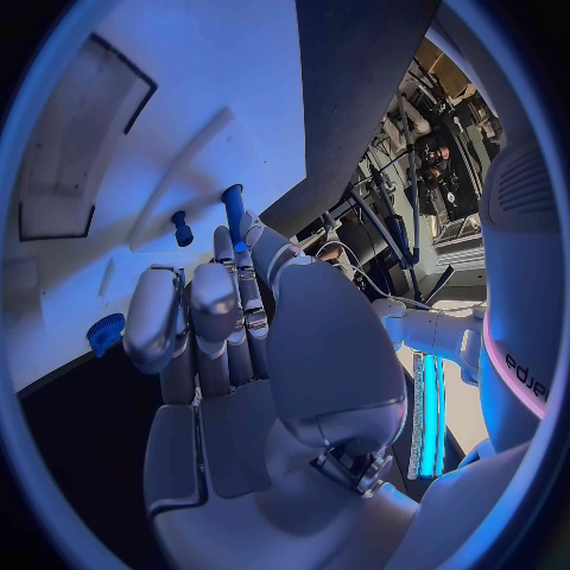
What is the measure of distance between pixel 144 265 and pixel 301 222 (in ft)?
1.437

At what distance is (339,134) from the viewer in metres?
0.159

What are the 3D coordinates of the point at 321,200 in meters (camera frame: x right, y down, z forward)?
(0.108, -0.180, 0.395)

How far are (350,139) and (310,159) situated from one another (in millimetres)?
76

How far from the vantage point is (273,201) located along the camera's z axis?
0.223 m

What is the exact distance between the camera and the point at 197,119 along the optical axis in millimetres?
60

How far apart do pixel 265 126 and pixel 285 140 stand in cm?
3.3

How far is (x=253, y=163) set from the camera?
4.79 inches

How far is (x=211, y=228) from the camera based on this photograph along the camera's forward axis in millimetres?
165

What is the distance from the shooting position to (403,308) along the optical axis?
35.1cm

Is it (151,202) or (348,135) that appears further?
(348,135)

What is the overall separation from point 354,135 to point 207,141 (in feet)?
0.690

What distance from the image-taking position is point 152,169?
6.5 centimetres

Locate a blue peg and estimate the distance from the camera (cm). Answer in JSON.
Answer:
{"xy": [232, 213], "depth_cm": 12.0}

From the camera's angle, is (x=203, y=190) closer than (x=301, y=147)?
Yes

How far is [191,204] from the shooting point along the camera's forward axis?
0.360 feet

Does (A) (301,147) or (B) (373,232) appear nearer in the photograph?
(A) (301,147)

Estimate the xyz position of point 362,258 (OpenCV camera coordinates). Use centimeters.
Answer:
(75.9, -19.2, 135.2)
